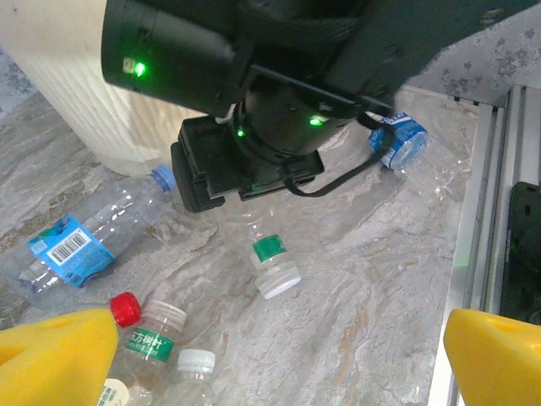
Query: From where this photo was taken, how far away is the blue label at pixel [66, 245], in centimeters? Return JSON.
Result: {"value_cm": 32.8}
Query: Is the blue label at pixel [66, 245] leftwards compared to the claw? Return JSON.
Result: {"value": true}
